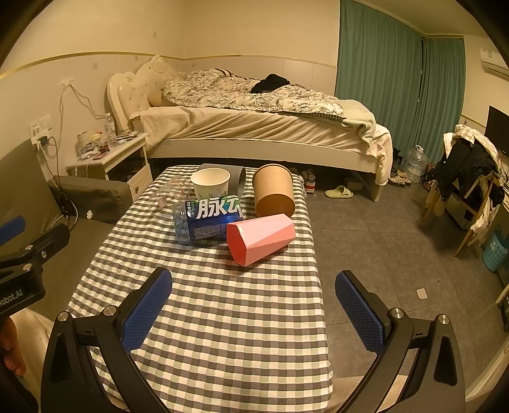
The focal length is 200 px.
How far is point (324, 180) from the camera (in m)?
1.594
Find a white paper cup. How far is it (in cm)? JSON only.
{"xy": [212, 186], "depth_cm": 33.0}
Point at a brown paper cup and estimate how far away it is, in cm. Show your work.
Position in the image: (274, 191)
Opposite edges: (253, 193), (293, 189)
Size in pixels = √((293 − 253)² + (193 − 189)²) = 40 px
Real size ≈ 7.3 cm
Distance from the camera = focal length × real size ÷ size in pixels = 200 × 7.3 ÷ 40 = 36.5 cm
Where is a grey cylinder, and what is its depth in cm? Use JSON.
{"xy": [235, 176], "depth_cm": 39.8}
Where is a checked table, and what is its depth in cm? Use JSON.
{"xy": [223, 318], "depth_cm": 22.7}
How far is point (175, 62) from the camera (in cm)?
182.0
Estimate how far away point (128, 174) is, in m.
1.172
